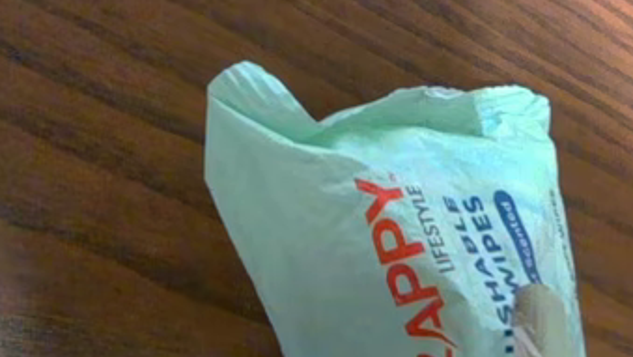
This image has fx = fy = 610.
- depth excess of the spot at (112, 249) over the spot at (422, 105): 1in
